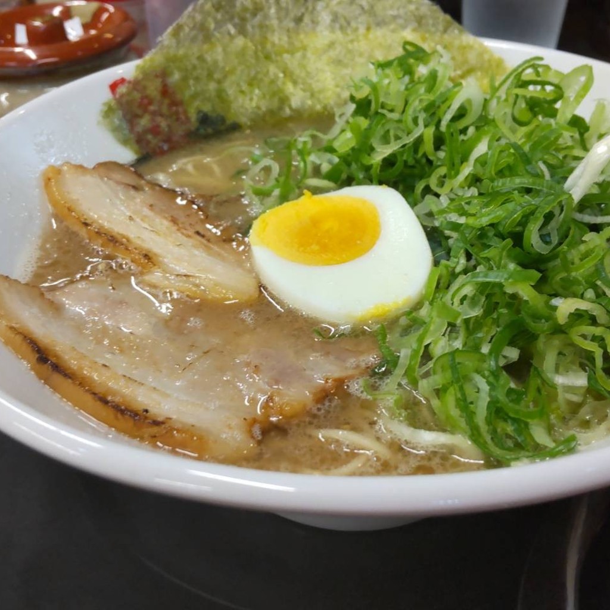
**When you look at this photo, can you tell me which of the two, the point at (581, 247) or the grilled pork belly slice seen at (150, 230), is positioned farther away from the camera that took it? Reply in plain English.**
The grilled pork belly slice seen at (150, 230) is the farther one.

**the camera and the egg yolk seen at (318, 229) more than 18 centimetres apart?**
Yes.

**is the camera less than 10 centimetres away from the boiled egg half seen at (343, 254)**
No.

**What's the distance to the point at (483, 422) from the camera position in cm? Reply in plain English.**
About 19 centimetres.

